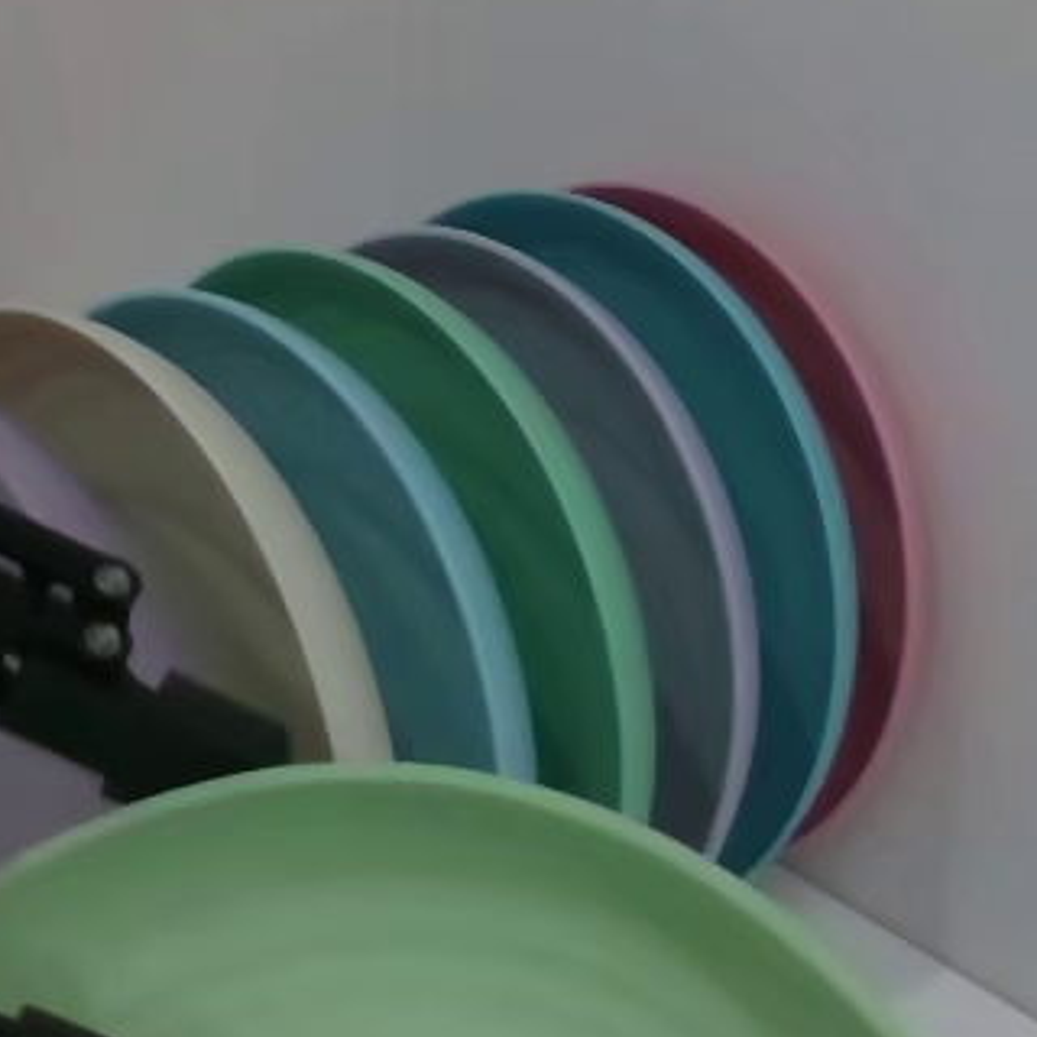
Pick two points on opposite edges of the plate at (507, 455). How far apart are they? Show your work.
Real span ≈ 13.7 cm
Edges: (311, 254), (653, 751)
Apparent span = √((653 − 311)² + (751 − 254)²) = 603 px
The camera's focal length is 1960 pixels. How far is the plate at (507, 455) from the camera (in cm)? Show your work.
Distance = focal length × real span ÷ apparent span = 1960 × 13.7 ÷ 603 = 44.5 cm
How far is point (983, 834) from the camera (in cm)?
51.1
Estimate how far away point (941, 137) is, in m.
0.45
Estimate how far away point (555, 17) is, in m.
0.51
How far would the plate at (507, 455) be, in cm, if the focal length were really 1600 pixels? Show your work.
Distance = focal length × real span ÷ apparent span = 1600 × 13.7 ÷ 603 = 36.4 cm
